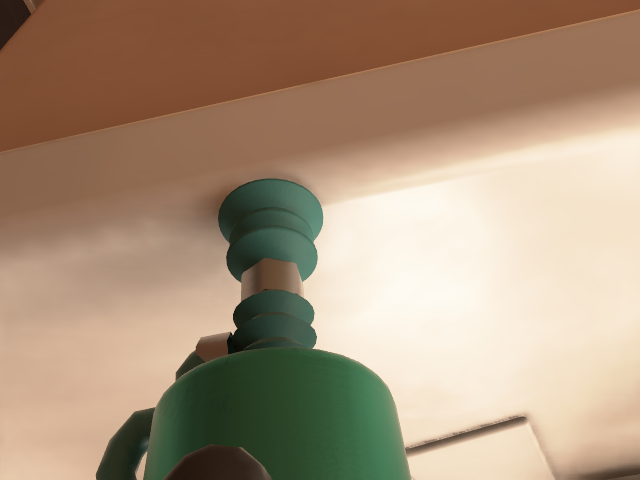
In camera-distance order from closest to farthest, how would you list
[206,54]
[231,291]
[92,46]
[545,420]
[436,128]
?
[436,128] < [231,291] < [545,420] < [206,54] < [92,46]

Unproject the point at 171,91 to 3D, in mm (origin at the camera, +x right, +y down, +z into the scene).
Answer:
(-73, -73, 246)

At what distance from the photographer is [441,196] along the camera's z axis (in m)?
0.119

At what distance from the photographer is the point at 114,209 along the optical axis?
0.120 meters

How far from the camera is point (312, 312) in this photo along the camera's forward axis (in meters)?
0.099

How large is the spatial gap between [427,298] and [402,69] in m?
0.065

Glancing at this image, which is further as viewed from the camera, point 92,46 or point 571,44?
point 92,46

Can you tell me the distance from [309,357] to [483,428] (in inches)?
6.61

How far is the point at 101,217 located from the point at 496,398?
0.514 ft

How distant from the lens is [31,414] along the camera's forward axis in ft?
0.565

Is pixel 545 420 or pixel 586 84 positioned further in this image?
pixel 545 420

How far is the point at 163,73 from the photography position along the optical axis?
0.862ft

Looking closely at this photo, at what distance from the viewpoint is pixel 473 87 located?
0.124m

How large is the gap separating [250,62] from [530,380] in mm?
193

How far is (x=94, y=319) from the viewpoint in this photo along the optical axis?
0.459 ft

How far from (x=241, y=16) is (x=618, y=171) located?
0.244m

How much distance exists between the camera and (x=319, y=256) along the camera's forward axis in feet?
0.427

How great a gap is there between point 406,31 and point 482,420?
0.181 m

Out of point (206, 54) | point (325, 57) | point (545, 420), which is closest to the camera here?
point (545, 420)

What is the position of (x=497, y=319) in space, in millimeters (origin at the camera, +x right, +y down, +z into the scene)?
(56, 25, 157)

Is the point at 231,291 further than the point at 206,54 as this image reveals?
No

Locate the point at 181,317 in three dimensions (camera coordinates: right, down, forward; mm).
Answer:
(-39, 22, 143)

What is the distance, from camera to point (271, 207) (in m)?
0.111
